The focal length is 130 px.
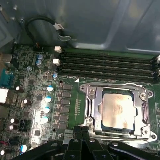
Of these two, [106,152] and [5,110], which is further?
[5,110]

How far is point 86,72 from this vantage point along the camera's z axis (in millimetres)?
193

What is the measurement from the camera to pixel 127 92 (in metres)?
0.18

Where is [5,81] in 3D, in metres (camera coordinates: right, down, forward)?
(-0.103, 0.002, 0.176)

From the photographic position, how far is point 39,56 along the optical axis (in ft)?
0.63

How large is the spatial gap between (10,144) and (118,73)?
0.17 meters

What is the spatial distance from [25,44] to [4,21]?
2.90 inches

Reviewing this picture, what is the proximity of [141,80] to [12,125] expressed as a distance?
7.17 inches

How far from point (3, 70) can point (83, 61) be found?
0.11 metres

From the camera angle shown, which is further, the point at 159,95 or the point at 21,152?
the point at 159,95

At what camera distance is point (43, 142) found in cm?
16.2

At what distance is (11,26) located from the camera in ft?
0.48

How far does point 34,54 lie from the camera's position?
0.20 meters

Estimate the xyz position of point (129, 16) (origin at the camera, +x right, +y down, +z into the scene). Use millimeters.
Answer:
(54, -69, 146)

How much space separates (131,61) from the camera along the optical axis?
0.661 feet

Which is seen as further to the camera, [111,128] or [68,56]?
[68,56]

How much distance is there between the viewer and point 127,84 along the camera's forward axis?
189mm
